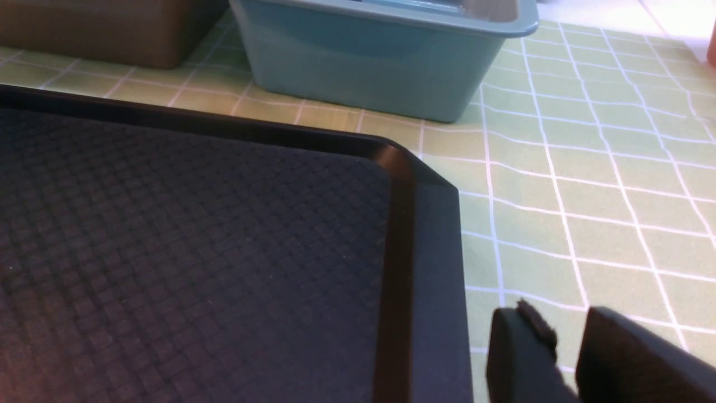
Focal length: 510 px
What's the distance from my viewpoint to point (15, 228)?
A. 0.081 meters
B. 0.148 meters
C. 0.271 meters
C
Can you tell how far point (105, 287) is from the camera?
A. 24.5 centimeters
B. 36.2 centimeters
A
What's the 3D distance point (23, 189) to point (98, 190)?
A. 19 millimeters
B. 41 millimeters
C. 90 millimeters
B
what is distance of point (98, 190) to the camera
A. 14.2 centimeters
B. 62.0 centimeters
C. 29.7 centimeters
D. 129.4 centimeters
C
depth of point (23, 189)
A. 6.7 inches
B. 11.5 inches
B
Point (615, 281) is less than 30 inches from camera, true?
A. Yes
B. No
A
